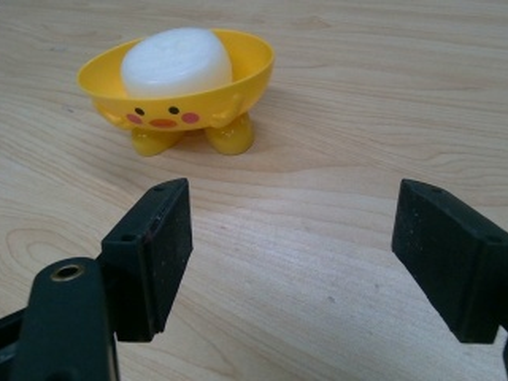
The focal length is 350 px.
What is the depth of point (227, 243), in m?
0.190
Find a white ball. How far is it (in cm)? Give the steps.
Location: (175, 65)
Edges: (120, 69), (227, 55)
Apparent span = √((227 − 120)² + (69 − 55)²) = 108 px
Actual span ≈ 6.4 cm
Distance = focal length × actual span ÷ apparent span = 350 × 6.4 ÷ 108 = 20.7 cm
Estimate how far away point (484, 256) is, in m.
0.068
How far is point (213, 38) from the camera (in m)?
0.209
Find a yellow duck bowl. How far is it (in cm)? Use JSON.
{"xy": [159, 118], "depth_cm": 19.8}
